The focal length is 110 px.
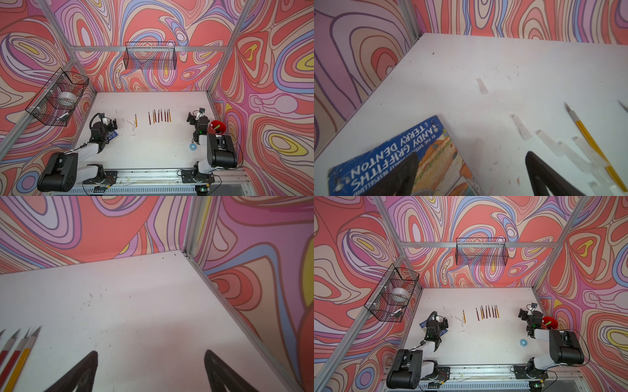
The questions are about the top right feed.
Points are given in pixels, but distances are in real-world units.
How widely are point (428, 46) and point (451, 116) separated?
273mm

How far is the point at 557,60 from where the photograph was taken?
31.9 cm

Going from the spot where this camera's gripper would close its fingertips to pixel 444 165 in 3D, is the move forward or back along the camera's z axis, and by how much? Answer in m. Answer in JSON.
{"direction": "forward", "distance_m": 0.043}

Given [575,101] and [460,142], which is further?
[575,101]

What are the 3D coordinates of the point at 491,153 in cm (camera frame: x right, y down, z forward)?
(3.1, 8.3, 17.0)

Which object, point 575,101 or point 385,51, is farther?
point 385,51

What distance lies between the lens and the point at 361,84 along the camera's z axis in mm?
280

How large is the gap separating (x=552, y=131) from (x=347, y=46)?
1.482ft

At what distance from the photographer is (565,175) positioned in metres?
0.152

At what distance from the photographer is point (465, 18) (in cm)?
41.3

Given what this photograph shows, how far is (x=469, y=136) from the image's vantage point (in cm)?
18.6

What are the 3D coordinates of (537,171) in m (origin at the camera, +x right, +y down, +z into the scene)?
(0.048, 0.051, 0.079)

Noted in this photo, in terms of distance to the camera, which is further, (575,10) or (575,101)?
(575,10)

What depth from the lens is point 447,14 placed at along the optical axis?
1.353 feet

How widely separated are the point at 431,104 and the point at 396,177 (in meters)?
0.166

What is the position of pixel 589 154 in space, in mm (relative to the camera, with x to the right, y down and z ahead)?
(182, 84, 169)

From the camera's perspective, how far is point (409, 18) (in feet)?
1.342

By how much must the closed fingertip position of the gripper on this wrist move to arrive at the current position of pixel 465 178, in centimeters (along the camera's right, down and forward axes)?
(-0.7, 4.2, 3.6)

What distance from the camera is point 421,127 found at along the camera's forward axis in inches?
6.61

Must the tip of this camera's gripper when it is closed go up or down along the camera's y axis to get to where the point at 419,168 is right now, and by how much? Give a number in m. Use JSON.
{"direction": "down", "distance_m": 0.033}

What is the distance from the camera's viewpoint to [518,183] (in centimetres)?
14.8

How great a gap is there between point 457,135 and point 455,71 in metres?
0.165

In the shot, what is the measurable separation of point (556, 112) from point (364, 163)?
12.14 inches

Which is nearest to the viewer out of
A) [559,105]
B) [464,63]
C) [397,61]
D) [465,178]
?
[465,178]

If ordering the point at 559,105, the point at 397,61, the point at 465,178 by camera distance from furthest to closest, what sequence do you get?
the point at 397,61 > the point at 559,105 > the point at 465,178

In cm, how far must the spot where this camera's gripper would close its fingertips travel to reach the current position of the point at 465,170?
5.5

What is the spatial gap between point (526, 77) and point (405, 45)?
0.442 metres
